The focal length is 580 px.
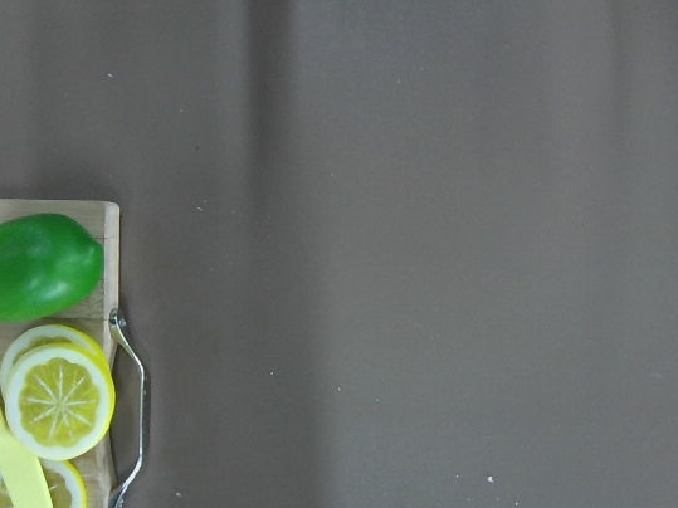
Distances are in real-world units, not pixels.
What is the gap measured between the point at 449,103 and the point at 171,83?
0.514 feet

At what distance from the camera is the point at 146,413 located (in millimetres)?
333

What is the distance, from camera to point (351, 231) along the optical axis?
1.066 feet

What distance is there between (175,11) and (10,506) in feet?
0.942

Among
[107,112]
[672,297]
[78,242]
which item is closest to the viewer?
[78,242]

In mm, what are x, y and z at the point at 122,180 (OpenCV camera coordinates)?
(-123, -42, 334)

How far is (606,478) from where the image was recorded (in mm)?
317

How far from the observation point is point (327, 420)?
32.8 cm

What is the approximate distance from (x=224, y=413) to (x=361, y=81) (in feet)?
0.663

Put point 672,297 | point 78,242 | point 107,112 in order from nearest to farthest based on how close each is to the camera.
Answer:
point 78,242 < point 672,297 < point 107,112

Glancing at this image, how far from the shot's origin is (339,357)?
327mm

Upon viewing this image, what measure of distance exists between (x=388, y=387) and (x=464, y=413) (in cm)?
4.5

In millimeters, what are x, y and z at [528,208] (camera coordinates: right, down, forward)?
(105, -25, 318)

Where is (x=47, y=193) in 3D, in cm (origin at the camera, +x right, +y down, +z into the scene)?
(-16.7, -3.5, 33.7)

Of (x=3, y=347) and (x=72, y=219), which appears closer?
(x=72, y=219)

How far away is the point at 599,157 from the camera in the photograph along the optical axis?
1.032ft

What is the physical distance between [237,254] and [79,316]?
90mm

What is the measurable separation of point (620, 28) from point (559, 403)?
0.208 m

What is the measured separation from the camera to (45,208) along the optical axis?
32.4 cm

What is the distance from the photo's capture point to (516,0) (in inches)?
12.46

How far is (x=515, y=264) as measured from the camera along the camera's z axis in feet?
1.046

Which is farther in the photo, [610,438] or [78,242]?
[610,438]
